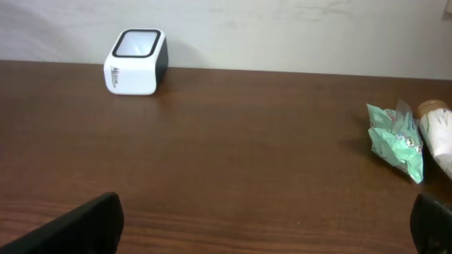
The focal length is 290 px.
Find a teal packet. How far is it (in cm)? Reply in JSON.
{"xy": [393, 130], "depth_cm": 36.2}
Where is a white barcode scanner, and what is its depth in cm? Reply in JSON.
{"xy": [137, 59], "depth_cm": 49.7}
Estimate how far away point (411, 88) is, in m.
0.582
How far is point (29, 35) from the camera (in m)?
0.617
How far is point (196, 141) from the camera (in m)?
0.405
